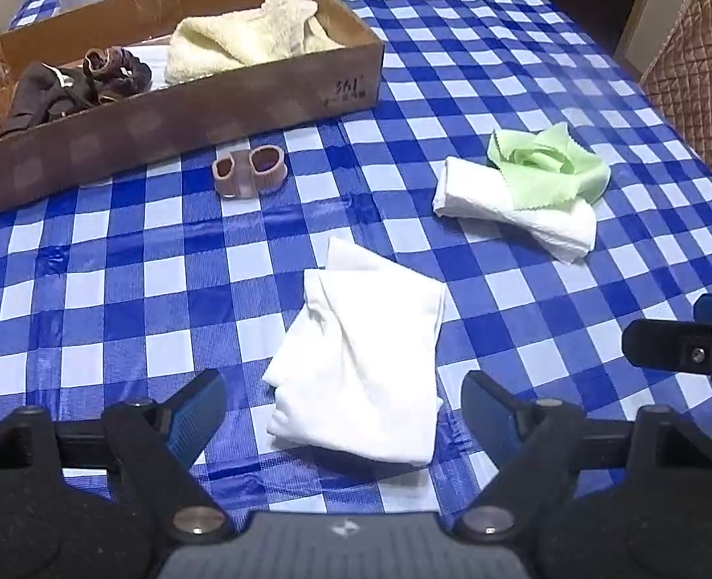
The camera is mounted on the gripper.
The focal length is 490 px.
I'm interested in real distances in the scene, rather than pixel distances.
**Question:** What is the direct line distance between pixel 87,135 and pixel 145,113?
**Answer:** around 0.045 m

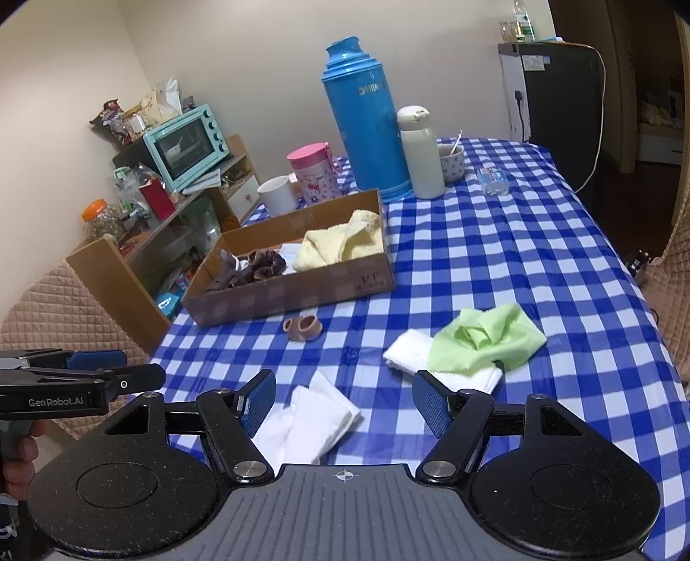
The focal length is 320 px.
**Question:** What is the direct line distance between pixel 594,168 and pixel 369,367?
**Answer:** around 1.035 m

